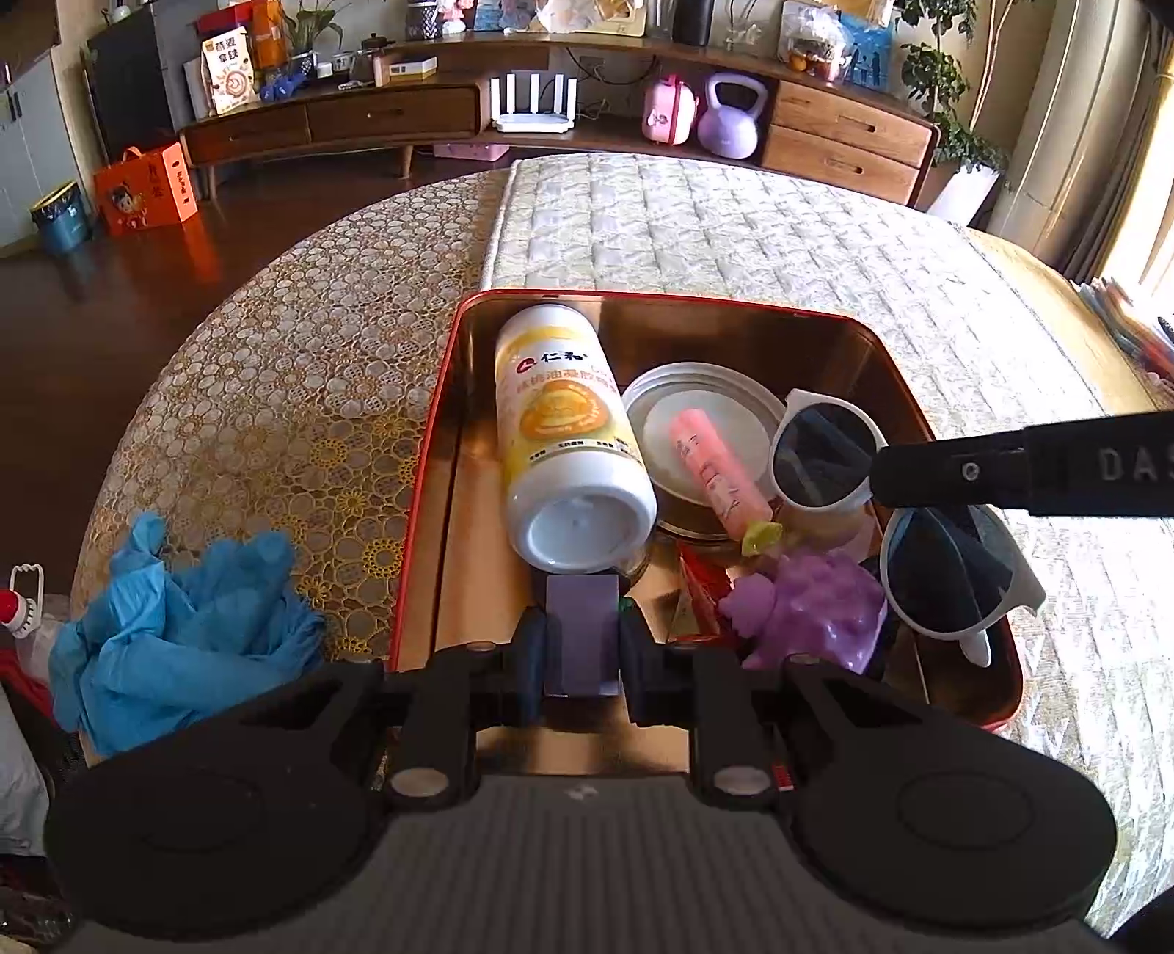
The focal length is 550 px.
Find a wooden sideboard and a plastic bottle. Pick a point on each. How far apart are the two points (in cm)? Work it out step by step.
Wooden sideboard: at (850, 137), depth ≈ 120.1 cm
Plastic bottle: at (580, 501), depth ≈ 15.0 cm
Difference in the image plane ≈ 127.5 cm
Depth difference = 120.1 - 15.0 = 105.1 cm
Distance = sqrt(difference in the image plane^2 + depth difference^2) = sqrt(127.5^2 + 105.1^2) = 165.2 cm
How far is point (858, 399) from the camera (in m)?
0.228
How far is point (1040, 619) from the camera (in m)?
0.196
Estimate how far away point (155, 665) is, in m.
0.125
